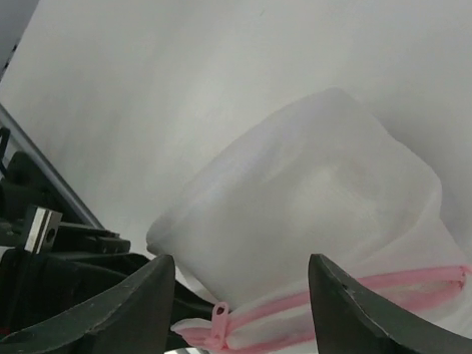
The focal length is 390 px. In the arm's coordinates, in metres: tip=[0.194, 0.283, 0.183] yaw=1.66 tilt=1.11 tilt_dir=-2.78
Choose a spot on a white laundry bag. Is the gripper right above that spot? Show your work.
White laundry bag: pixel (316, 181)
Spot straight below the gripper: (301, 266)
Error right in the picture ≈ 0.011 m
Error up in the picture ≈ 0.043 m
Picture right, in the arm's axes = (cos(yaw), sin(yaw)) = (cos(1.66), sin(1.66)) = (-0.089, 0.996)
Picture up, in the arm's axes = (-sin(yaw), cos(yaw)) = (-0.996, -0.089)
Move = error right × picture right + error up × picture up = 0.011 × (-0.089, 0.996) + 0.043 × (-0.996, -0.089) = (-0.044, 0.007) m
New position = tip + move = (0.194, 0.283) + (-0.044, 0.007) = (0.150, 0.290) m
Length of the move = √((-0.044)² + 0.007²) = 0.045 m
Lined up (within 0.02 m)? 0.045 ≥ 0.02, so no
